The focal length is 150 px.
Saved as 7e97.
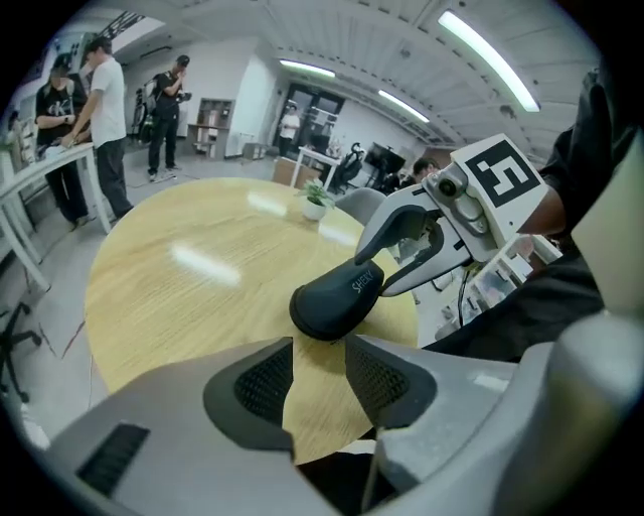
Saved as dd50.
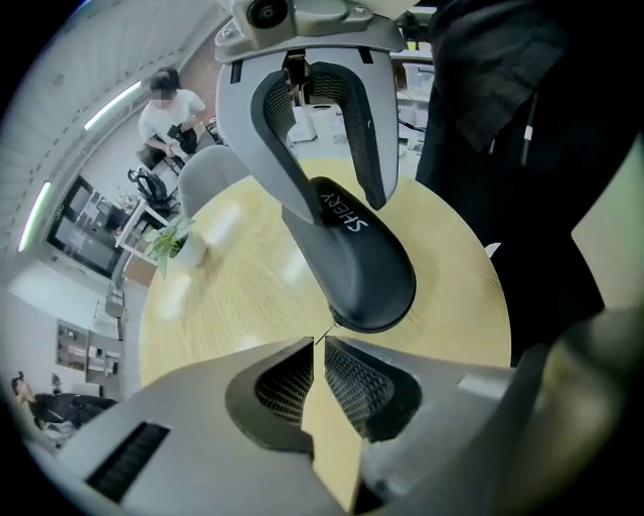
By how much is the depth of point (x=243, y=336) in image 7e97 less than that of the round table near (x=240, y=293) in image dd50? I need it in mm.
38 mm
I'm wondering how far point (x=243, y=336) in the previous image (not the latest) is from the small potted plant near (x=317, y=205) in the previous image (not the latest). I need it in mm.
approximately 293 mm
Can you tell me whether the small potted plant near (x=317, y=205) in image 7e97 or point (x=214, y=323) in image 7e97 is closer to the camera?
point (x=214, y=323) in image 7e97
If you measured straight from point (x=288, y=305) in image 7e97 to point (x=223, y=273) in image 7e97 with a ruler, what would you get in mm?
approximately 96 mm
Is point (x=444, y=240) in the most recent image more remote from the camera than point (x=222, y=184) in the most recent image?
no
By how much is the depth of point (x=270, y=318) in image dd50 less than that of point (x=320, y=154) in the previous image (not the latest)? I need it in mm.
1888 mm
